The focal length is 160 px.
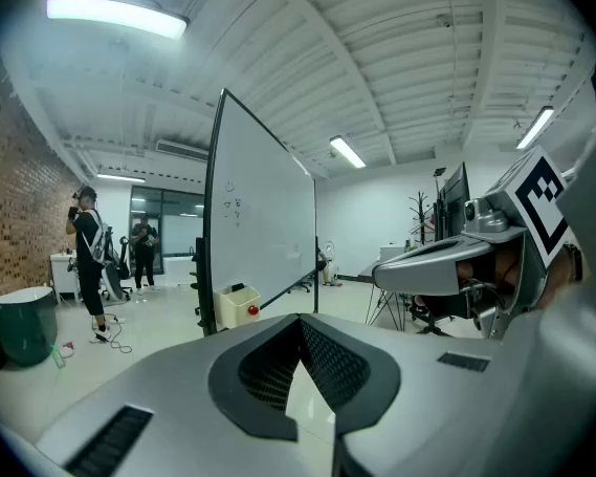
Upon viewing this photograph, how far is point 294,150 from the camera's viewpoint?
3143 millimetres

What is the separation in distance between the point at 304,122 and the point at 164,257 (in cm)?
458.5

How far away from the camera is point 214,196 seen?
461 mm

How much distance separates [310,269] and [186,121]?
111.72 inches

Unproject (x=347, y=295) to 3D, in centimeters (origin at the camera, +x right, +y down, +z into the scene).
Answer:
(93.7, 108.9, 286.2)

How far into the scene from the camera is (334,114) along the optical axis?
2.031 meters

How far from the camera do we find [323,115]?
2.076 metres

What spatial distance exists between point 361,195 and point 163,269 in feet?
17.932

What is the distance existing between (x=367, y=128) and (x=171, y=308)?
4.511 m

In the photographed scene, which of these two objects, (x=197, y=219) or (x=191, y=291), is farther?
(x=197, y=219)

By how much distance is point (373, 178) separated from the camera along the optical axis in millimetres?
3574

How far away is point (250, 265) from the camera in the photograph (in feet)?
2.067

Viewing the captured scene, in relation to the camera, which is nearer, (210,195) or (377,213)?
(210,195)

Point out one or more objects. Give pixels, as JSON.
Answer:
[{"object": "box", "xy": [238, 304]}]

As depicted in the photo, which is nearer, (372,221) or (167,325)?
(167,325)

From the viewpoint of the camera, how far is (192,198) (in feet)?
13.646

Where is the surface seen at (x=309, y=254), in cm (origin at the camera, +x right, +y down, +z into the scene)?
(9.9, 13.7, 135.8)

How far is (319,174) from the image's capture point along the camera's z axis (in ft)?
12.766
